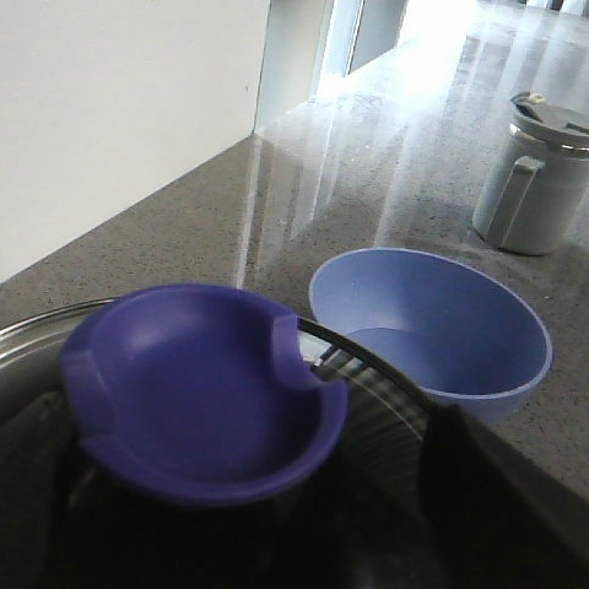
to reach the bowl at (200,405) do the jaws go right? no
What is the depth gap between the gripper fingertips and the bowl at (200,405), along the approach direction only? 1.4 cm
